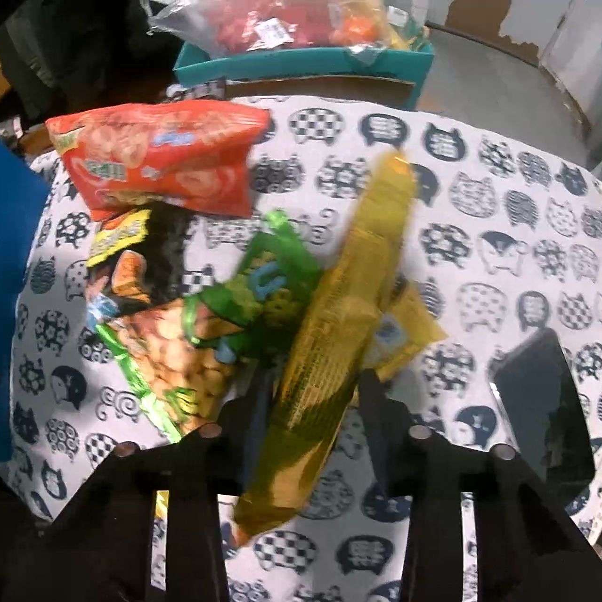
- Teleop here, how wide is the long gold snack pack at (x=352, y=296) so I can set the jaws (mm)?
- 31 mm
- Let me know the depth of the long gold snack pack at (x=352, y=296). Report lengths in mm.
- 131 mm
- Can you tell me which is farther away, the teal box at (x=192, y=69) or the cat-print cloth?
- the teal box
